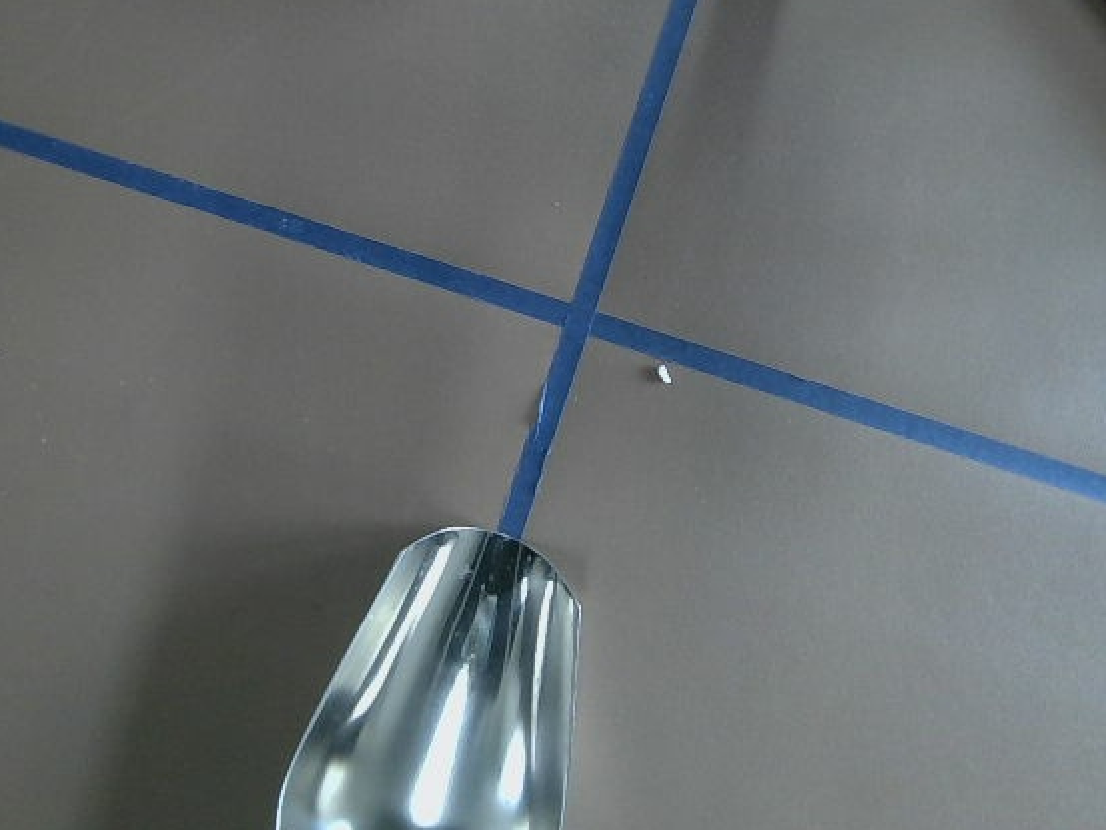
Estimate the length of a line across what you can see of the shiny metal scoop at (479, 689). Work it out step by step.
True size ≈ 8.8 cm
Opposite edges: (333, 680), (574, 696)
Size in pixels = √((574 - 333)² + (696 - 680)²) = 242 px
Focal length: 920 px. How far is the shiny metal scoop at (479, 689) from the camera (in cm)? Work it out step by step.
Distance = focal length · true size / size in pixels = 920 · 8.8 / 242 = 33.5 cm
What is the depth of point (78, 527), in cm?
35.6
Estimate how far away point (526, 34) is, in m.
0.37
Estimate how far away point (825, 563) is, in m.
0.36
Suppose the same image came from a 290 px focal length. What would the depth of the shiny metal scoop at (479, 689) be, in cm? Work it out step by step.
Distance = focal length · true size / size in pixels = 290 · 8.8 / 242 = 10.5 cm
